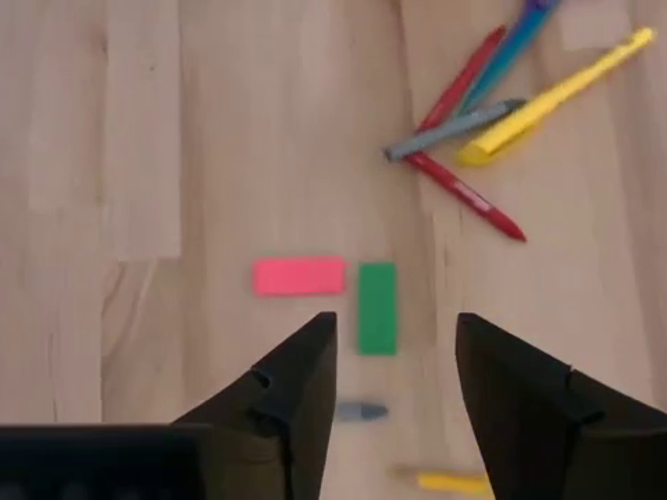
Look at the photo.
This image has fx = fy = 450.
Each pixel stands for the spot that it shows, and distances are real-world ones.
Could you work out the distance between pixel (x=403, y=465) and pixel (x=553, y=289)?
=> Looks like 12.3 cm.
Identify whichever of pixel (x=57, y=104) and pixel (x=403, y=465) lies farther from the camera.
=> Pixel (x=57, y=104).
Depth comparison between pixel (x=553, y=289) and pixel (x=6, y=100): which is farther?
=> That's pixel (x=6, y=100).
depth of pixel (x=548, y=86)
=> 25.7 cm, roughly.
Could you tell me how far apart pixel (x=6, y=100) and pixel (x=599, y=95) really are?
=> I'd say 35.6 cm.
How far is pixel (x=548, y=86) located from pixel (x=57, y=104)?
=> Approximately 29.4 cm.
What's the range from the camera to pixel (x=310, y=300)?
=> 24.8 cm, roughly.
